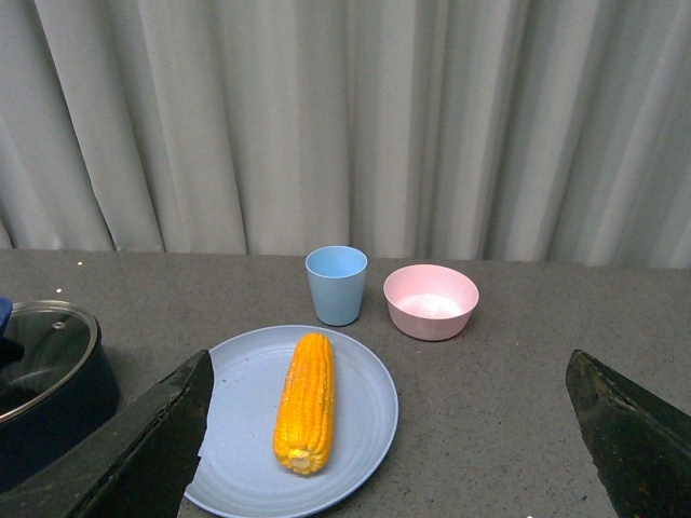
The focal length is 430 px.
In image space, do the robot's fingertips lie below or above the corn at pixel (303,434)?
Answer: Above
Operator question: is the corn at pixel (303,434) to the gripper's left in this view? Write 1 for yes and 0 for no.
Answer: 1
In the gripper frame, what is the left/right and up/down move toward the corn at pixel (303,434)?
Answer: 0.043 meters left, 0.231 meters down
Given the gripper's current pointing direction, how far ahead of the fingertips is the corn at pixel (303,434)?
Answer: About 0.161 meters
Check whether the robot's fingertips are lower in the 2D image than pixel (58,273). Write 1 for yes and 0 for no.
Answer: 1
